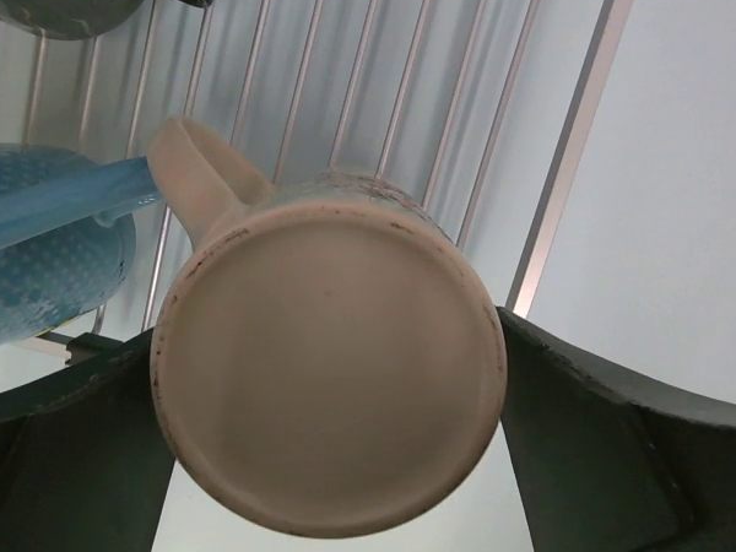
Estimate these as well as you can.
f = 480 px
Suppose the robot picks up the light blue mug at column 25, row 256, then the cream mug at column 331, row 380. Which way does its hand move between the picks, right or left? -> right
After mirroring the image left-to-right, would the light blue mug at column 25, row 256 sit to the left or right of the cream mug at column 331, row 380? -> right
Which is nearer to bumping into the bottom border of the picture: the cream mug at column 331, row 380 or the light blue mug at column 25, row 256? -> the cream mug
